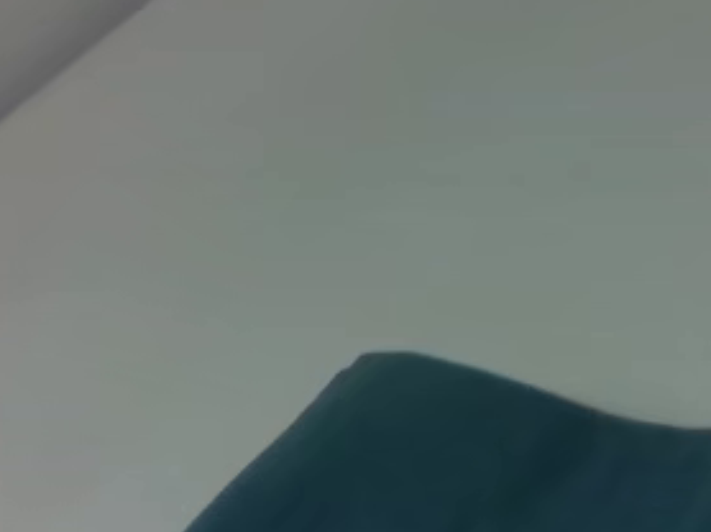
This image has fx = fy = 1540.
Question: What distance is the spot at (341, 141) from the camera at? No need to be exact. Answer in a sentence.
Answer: Its depth is about 59 centimetres.

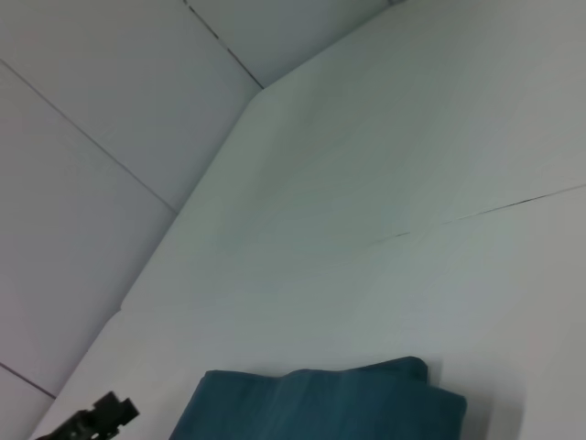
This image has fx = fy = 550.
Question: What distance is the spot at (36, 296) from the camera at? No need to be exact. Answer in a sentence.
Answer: Its depth is about 88 centimetres.

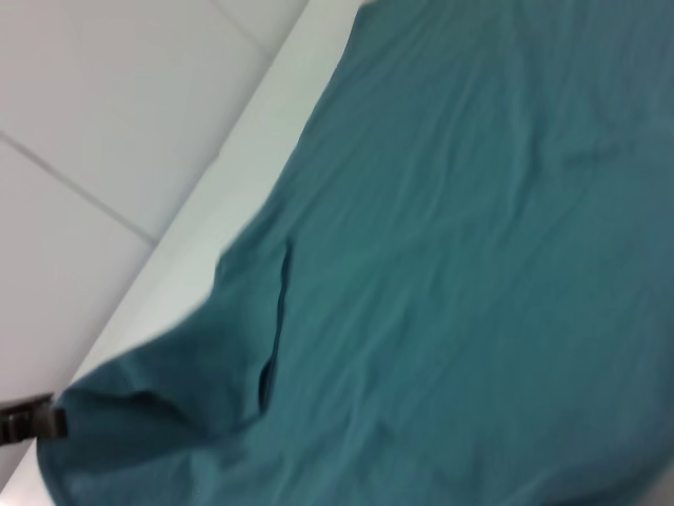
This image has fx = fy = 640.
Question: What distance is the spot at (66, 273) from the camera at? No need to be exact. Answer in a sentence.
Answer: Its depth is about 91 centimetres.

